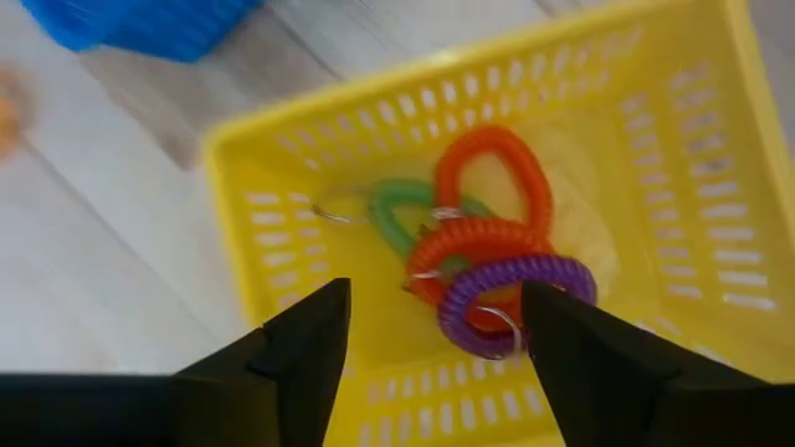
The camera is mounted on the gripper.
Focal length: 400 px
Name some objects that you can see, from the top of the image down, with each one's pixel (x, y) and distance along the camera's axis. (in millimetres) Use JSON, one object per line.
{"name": "yellow plastic basket", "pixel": [654, 127], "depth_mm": 140}
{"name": "orange coil wristband", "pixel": [516, 155], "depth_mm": 152}
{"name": "green coil wristband", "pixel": [385, 195], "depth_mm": 161}
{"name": "orange coil wristband", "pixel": [481, 240], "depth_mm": 137}
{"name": "purple coil wristband", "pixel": [570, 275], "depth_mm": 129}

